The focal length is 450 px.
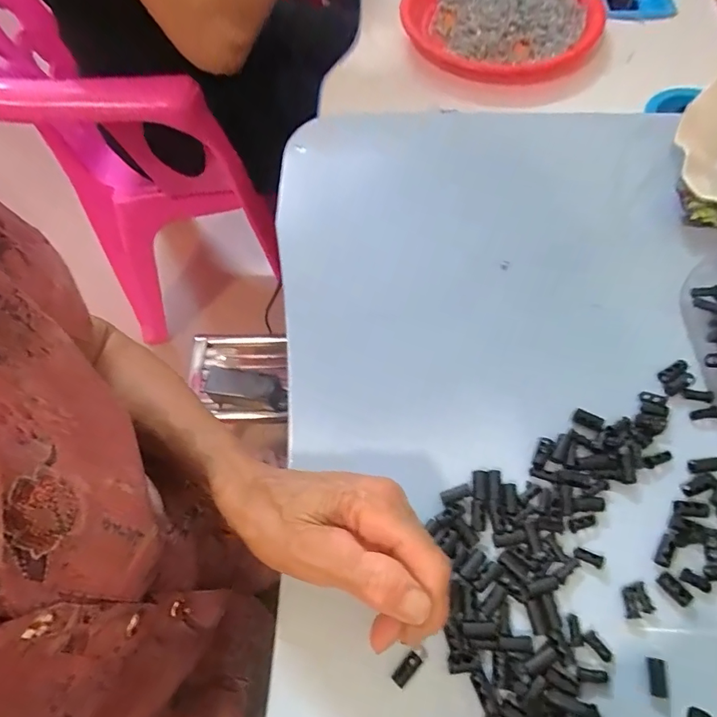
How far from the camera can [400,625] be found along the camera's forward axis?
0.648ft

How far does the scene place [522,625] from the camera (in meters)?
0.227

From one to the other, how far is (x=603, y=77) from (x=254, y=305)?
4.147 ft

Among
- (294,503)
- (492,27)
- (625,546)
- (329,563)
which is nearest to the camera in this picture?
(329,563)

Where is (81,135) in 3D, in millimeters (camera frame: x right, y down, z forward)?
(-492, -385, 854)

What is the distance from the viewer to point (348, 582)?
7.14 inches

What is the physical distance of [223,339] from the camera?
0.927m

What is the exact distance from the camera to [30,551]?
0.549 ft

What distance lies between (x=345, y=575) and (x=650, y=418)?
8.76 inches

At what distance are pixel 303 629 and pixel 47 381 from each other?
0.588ft

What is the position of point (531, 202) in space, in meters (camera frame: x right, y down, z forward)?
(0.156, -0.135, 0.424)

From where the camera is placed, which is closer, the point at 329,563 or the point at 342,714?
the point at 329,563

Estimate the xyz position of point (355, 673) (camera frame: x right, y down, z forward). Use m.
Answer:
(-0.002, 0.171, 0.219)

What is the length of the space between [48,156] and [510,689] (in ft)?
3.446

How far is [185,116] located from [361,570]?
0.679 m

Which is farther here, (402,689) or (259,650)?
(259,650)

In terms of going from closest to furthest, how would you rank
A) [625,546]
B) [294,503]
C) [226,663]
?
[294,503]
[625,546]
[226,663]

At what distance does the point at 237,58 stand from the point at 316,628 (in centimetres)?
59.4

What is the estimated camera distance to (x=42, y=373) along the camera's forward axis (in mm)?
197

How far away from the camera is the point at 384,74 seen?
2.212ft

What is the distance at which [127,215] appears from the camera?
3.017ft

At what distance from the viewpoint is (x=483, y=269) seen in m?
0.510
